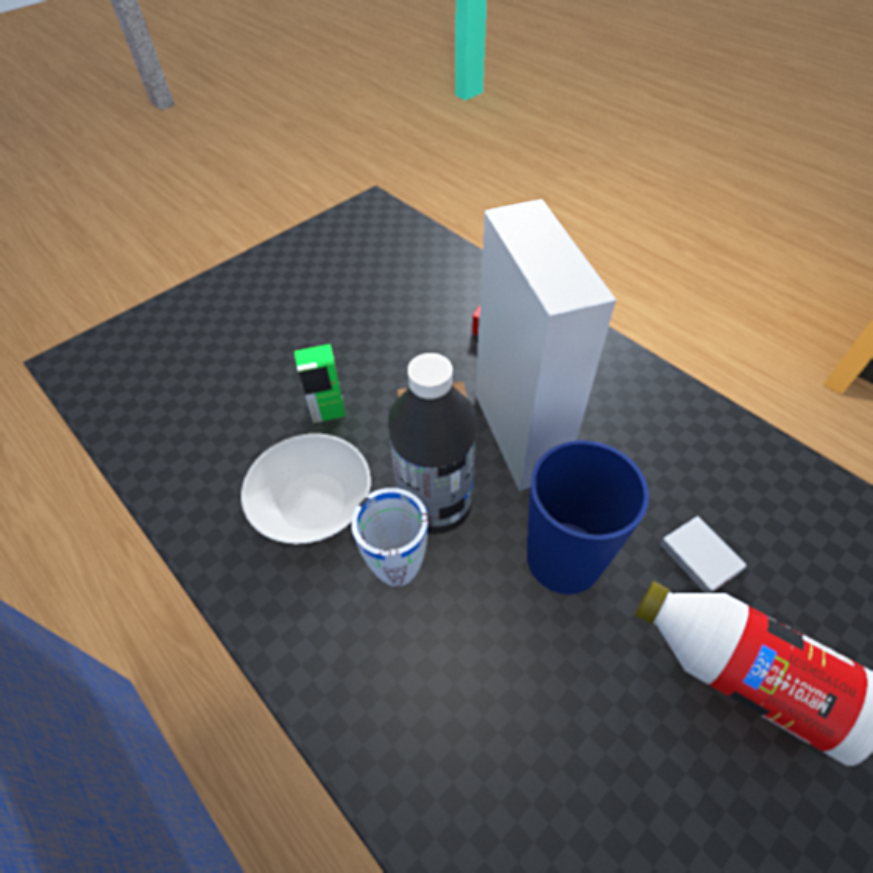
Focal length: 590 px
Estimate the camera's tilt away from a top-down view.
37°
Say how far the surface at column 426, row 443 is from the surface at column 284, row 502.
7 inches
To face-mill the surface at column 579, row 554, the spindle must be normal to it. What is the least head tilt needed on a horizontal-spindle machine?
4°
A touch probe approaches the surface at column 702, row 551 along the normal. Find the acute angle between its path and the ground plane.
90°
